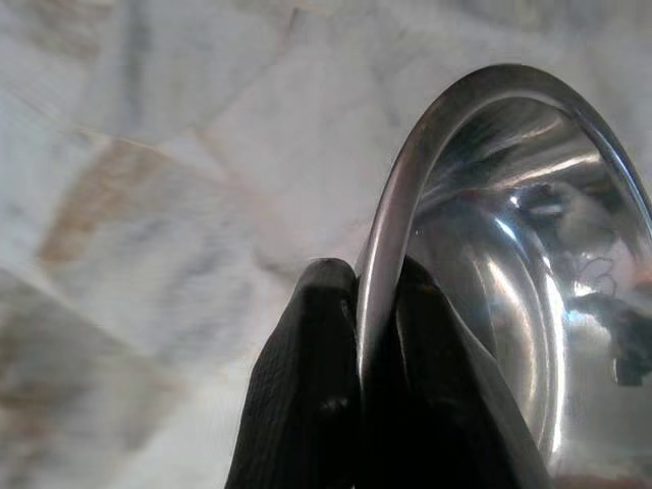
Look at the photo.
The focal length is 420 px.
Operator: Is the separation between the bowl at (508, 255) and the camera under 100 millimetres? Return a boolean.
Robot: false
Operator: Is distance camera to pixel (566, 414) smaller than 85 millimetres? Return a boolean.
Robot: false
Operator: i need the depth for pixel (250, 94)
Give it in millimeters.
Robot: 797 millimetres
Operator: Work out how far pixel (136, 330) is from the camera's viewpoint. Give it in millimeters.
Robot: 791 millimetres
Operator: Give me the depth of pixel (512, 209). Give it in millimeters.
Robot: 165 millimetres
